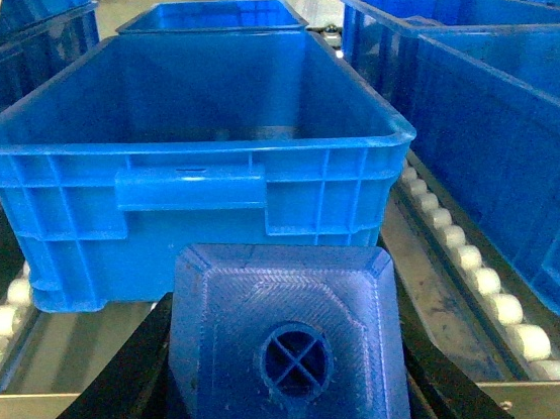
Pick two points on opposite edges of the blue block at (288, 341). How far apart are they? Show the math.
Real size ≈ 4.1 cm
Opposite edges: (170, 341), (400, 341)
Apparent size = 400 − 170 = 230 px
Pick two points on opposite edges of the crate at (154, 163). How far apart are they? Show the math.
Real size ≈ 32.0 cm
Opposite edges: (2, 202), (387, 104)
Apparent size = √((387 − 2)² + (202 − 104)²) = 397 px
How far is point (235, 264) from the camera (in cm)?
6.9
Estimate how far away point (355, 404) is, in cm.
6.6
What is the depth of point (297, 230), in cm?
31.9
